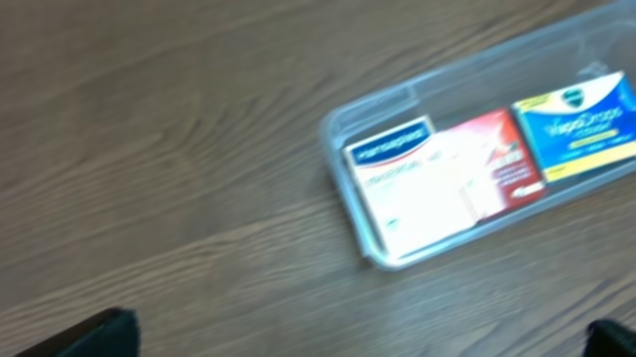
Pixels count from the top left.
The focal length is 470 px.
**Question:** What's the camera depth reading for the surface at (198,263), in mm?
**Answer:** 444

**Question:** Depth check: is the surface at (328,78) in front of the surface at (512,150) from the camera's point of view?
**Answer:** nope

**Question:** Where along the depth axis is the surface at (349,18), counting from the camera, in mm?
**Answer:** 503

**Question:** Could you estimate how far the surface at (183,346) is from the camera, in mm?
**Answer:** 425

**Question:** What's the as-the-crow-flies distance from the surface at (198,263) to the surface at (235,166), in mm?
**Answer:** 99

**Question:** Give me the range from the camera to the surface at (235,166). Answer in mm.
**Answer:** 467

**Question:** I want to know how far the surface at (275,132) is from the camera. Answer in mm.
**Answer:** 474

